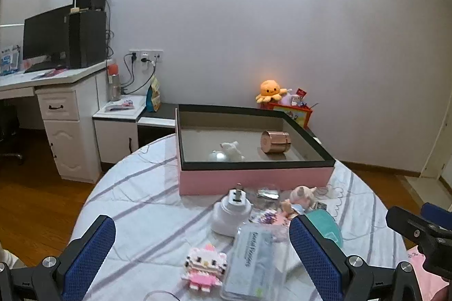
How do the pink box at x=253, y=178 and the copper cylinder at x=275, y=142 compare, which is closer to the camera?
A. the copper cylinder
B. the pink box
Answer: B.
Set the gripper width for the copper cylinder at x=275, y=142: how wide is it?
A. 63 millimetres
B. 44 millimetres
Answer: B.
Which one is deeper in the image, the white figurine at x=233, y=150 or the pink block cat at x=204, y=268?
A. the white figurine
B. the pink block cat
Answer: A.
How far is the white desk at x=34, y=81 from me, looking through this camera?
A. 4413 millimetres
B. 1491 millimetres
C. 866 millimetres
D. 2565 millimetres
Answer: C.
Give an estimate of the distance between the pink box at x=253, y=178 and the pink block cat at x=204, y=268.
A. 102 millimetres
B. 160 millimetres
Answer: B.
